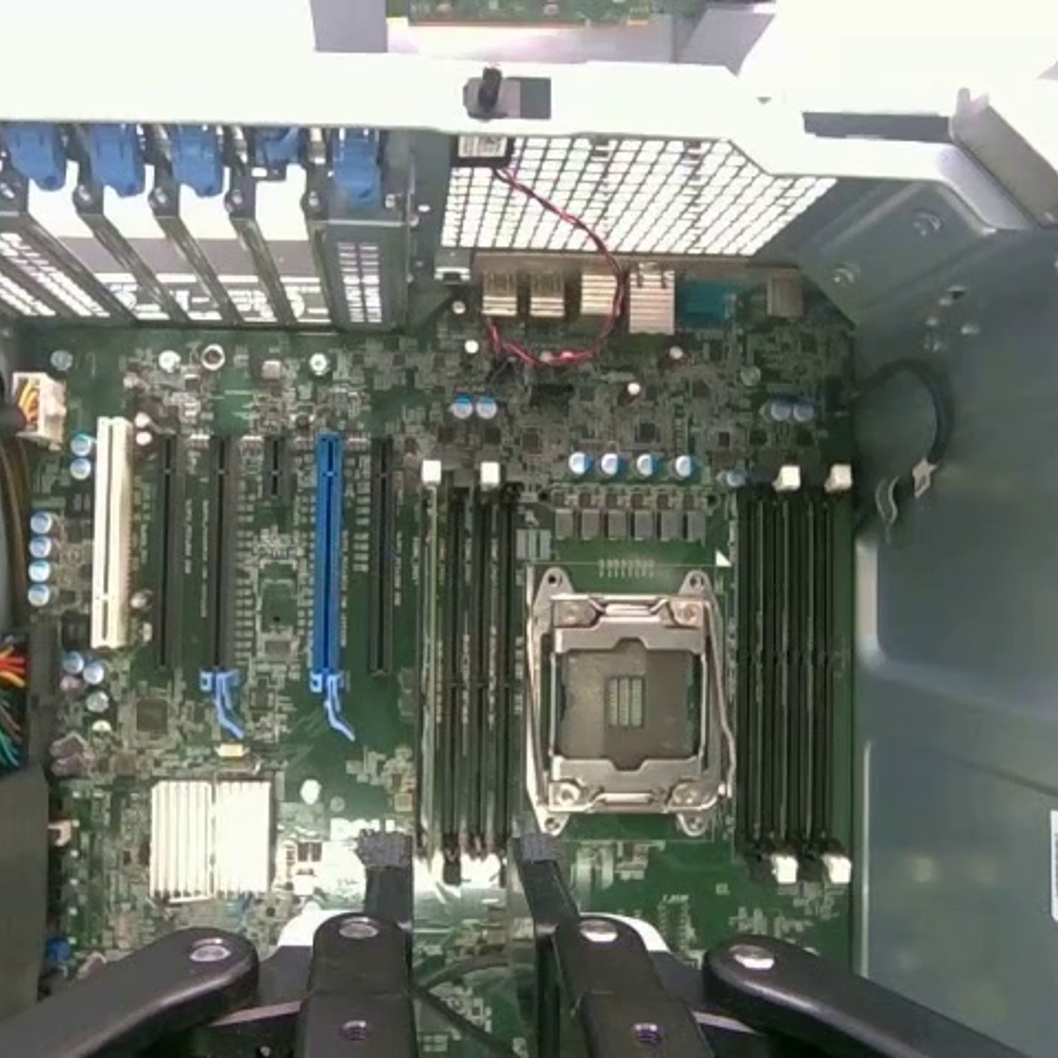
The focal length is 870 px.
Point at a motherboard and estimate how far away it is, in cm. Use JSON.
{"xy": [430, 589], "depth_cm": 33.4}
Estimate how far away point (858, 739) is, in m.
0.34
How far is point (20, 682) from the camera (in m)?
0.31
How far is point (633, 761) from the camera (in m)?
0.33
